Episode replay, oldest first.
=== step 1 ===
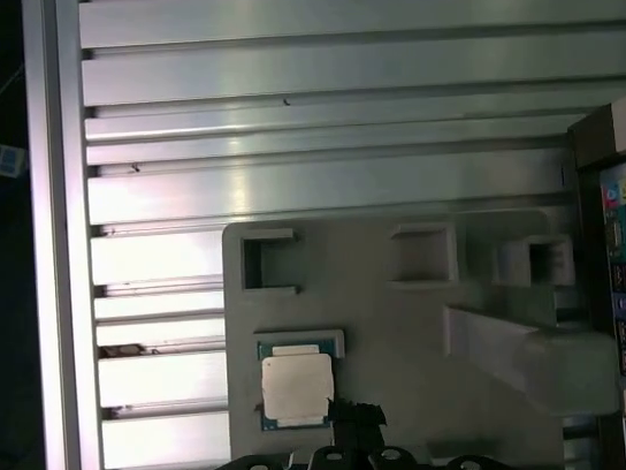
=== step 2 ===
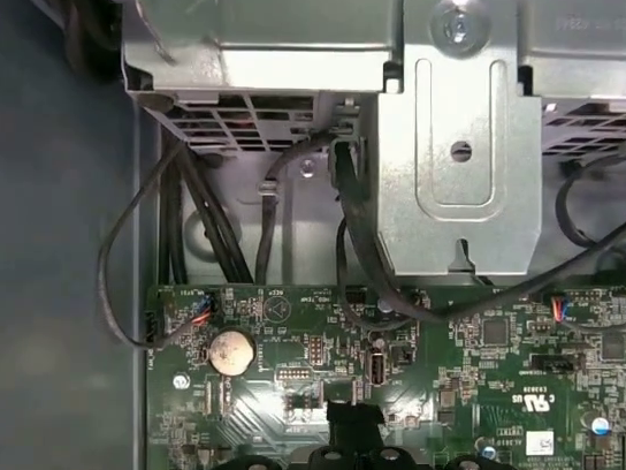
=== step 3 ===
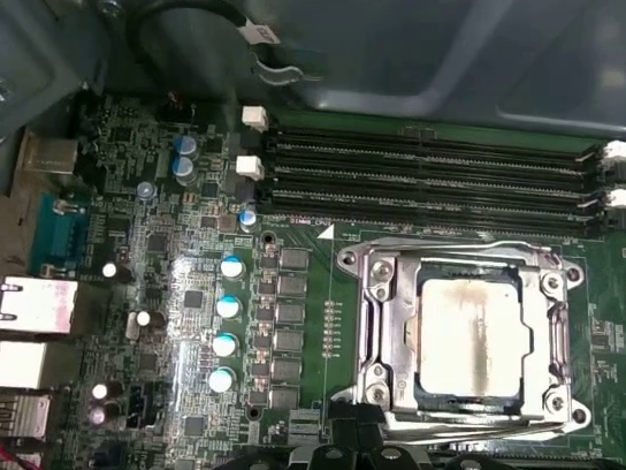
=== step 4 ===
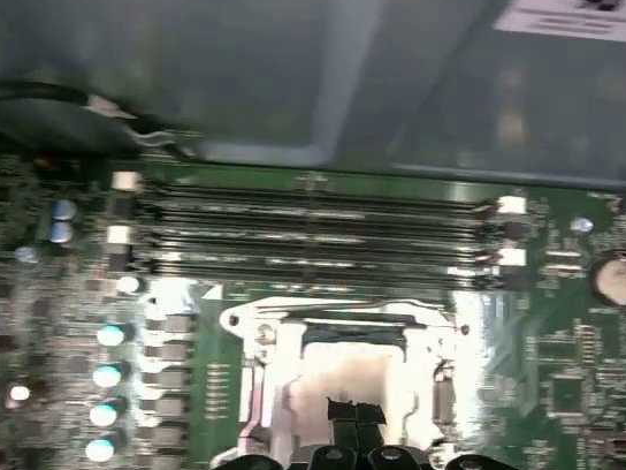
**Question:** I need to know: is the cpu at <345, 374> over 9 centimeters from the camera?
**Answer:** yes

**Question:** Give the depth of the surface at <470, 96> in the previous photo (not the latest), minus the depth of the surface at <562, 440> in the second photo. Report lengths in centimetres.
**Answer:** -3.0

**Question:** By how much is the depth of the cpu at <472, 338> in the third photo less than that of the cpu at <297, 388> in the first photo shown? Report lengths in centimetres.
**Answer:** 10.2

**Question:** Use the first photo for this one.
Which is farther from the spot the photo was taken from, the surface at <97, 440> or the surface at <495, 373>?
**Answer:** surface at <97, 440>

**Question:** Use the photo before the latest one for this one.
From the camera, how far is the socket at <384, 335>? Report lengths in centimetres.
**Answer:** 17.3

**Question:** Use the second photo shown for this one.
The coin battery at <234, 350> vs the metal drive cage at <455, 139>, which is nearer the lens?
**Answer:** metal drive cage

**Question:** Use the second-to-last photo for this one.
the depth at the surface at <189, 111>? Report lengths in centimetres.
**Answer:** 19.6

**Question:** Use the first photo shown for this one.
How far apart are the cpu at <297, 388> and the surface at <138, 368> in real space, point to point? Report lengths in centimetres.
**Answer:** 10.6

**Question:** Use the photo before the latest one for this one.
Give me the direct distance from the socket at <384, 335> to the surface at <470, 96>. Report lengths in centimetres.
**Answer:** 10.1

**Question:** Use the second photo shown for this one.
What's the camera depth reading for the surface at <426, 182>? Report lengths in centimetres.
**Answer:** 13.3

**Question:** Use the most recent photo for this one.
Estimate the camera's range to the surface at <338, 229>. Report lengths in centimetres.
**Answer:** 19.0

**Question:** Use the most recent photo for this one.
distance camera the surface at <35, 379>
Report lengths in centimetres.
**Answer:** 17.4

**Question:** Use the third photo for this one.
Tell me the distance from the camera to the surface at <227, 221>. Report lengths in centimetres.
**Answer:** 18.4

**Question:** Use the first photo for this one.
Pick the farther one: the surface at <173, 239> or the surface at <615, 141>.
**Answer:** surface at <173, 239>

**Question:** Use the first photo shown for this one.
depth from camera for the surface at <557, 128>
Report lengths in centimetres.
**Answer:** 30.9

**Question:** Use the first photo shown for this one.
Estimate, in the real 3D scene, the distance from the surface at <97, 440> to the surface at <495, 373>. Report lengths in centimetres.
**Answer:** 24.8

